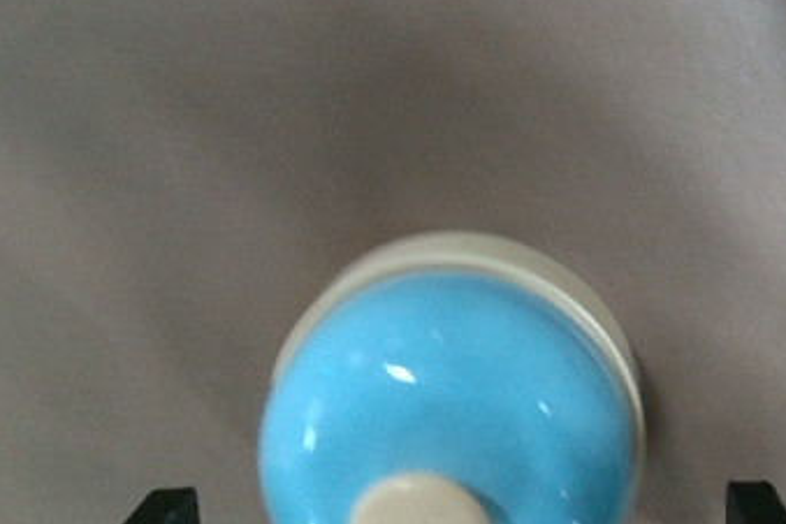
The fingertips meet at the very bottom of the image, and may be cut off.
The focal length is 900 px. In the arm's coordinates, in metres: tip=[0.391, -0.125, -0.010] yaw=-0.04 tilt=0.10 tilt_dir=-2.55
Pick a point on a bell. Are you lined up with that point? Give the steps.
Bell: pixel (450, 467)
Where the gripper would land: (463, 501)
Error right in the picture ≈ 0.004 m
Error up in the picture ≈ 0.027 m
Picture right, in the arm's axes = (cos(yaw), sin(yaw)) = (cos(-0.04), sin(-0.04)) = (0.999, -0.040)
Picture up, in the arm's axes = (-sin(yaw), cos(yaw)) = (0.040, 0.999)
Move = error right × picture right + error up × picture up = 0.004 × (0.999, -0.040) + 0.027 × (0.040, 0.999) = (0.005, 0.027) m
New position = tip + move = (0.391, -0.125) + (0.005, 0.027) = (0.396, -0.098) m
Distance to move = √(0.005² + 0.027²) = 0.027 m
Lined up (within 0.02 m)? 0.027 ≥ 0.02, so no
